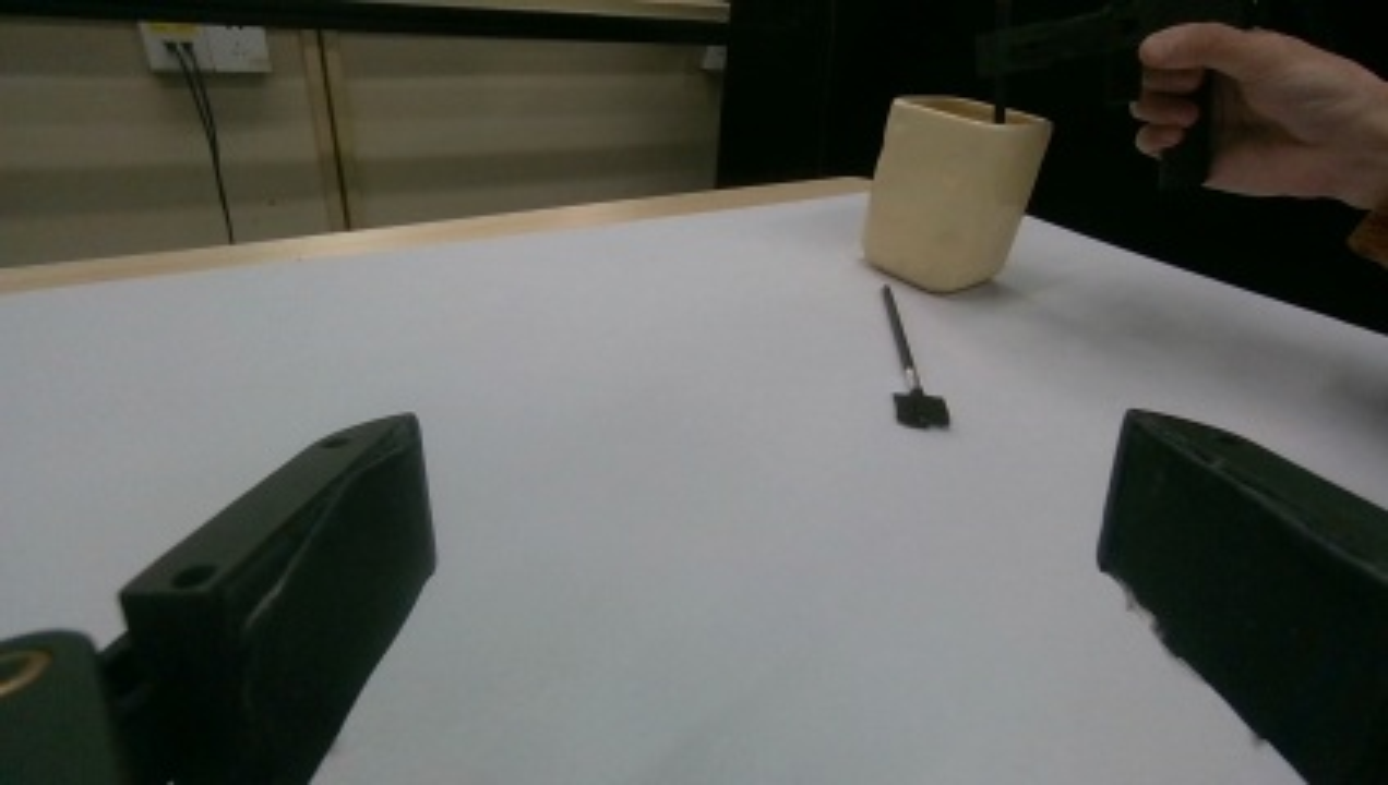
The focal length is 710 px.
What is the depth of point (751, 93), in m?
1.394
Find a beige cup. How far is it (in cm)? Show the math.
Position in the image: (960, 158)
Edges: (874, 176), (1023, 213)
Size in the image = sqrt((1023 - 874)^2 + (213 - 176)^2) = 154 px
Physical size ≈ 9.9 cm
Depth = focal length * physical size / size in the image = 710 * 9.9 / 154 = 45.6 cm
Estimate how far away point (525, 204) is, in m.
1.653
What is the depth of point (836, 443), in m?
0.312
